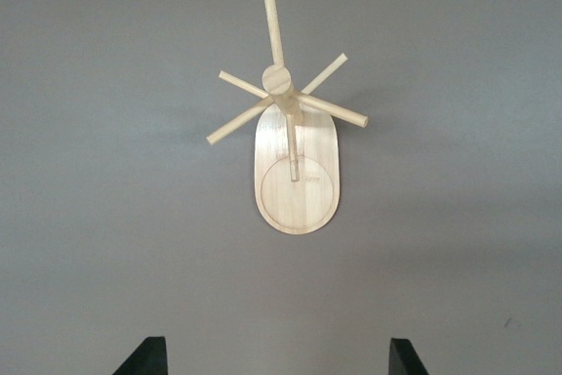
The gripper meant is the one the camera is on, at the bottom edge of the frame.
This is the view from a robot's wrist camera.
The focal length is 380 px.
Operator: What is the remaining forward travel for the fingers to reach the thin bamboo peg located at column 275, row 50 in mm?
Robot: 208 mm
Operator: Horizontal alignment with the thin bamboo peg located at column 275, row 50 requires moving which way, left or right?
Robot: Left
